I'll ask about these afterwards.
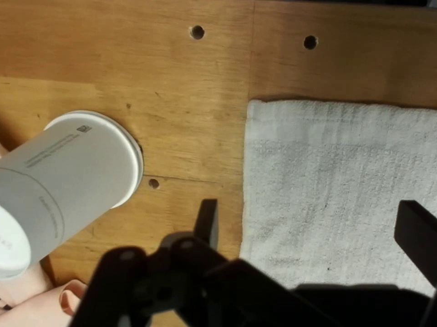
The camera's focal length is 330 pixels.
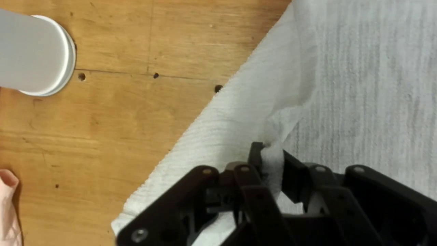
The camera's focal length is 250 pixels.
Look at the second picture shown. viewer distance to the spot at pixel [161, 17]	262 millimeters
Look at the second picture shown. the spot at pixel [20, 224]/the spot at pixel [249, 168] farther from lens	the spot at pixel [20, 224]
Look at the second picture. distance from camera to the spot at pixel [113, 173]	288 millimeters
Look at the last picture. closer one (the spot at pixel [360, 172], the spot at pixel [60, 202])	the spot at pixel [360, 172]
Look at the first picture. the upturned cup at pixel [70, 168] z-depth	243 millimeters
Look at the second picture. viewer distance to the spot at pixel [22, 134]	311 millimeters
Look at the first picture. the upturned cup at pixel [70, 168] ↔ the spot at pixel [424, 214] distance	219 millimeters
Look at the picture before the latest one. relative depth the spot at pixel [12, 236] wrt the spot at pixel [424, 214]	69 millimeters
